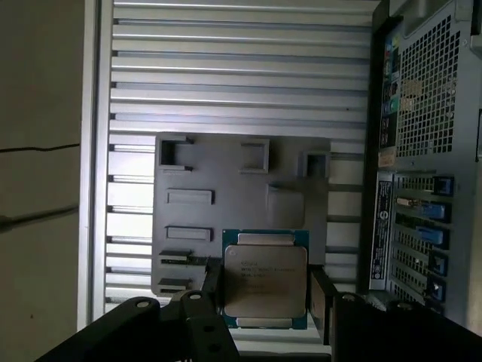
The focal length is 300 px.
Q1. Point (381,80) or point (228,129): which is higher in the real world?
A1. The one that's higher is point (381,80).

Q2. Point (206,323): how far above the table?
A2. Measured up from the table, point (206,323) is at 11.2 inches.

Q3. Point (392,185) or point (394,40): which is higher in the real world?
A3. Of point (392,185) and point (394,40), point (394,40) is higher.

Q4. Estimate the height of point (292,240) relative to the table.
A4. Point (292,240) is 8.5 inches above the table.

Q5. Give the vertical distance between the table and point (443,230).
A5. Measured up from the table, point (443,230) is at 5.8 inches.

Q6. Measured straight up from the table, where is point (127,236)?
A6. Measured up from the table, point (127,236) is at 0.0 inches.

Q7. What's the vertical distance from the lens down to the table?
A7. The lens's height over the table is 14.8 inches.

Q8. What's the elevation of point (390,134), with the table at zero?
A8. Relative to the table, the height of point (390,134) is 1.8 inches.

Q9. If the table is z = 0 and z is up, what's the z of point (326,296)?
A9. Measured up from the table, point (326,296) is at 9.9 inches.

